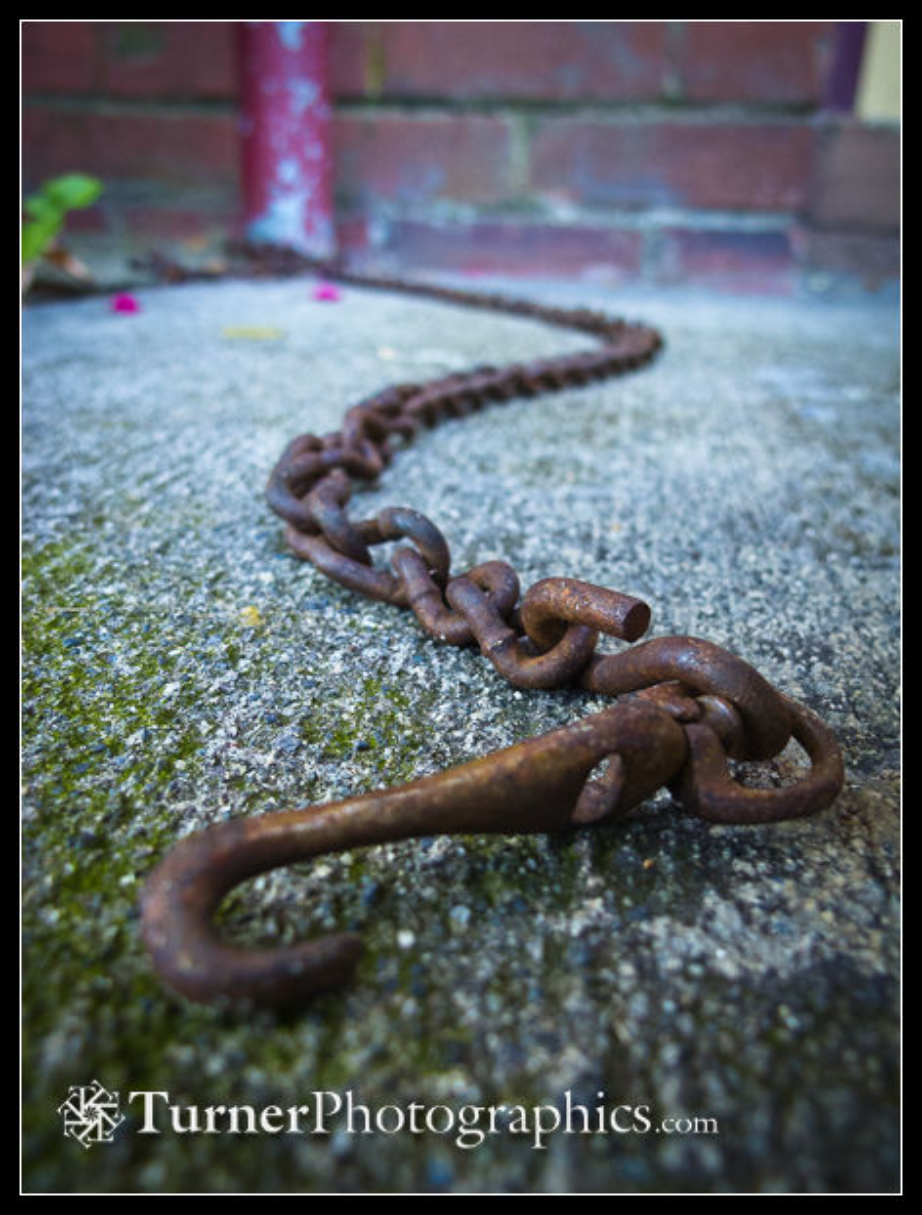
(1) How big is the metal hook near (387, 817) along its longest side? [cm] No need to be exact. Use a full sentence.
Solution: Judging from the image, the metal hook near (387, 817) is about 9 centimetres long.
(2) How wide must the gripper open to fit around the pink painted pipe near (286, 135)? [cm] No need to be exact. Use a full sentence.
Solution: The pink painted pipe near (286, 135) has a width of 5 centimetres.
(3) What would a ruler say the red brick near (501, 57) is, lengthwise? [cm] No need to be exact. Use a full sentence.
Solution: Physically, the red brick near (501, 57) is about 19 centimetres in length.
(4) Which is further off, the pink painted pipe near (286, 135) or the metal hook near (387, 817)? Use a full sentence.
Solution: Comparing how far the pink painted pipe near (286, 135) and the metal hook near (387, 817) are from the camera, the farther is the pink painted pipe.
